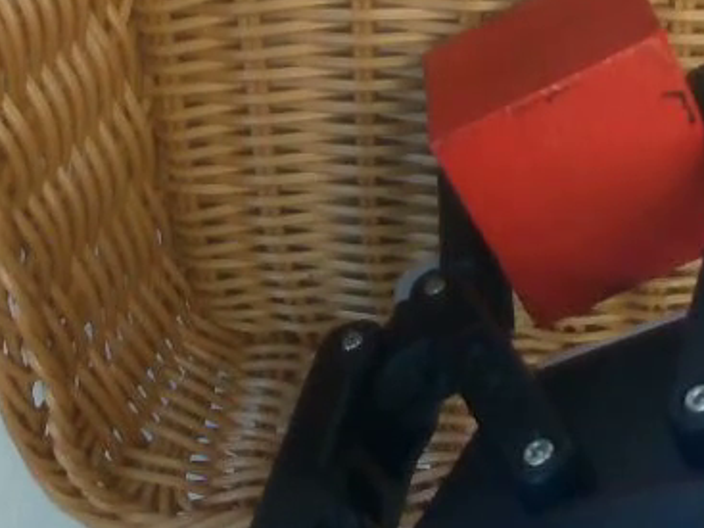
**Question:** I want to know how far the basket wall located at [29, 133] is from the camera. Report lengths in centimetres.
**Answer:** 26

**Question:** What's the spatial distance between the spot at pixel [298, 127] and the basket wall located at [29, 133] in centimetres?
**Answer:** 6

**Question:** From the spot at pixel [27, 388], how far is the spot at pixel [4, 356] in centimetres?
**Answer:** 1

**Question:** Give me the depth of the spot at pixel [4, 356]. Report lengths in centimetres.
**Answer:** 27

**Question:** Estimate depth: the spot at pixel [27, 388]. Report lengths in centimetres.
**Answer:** 28

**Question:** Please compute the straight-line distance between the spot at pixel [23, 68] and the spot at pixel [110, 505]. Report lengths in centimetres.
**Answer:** 10

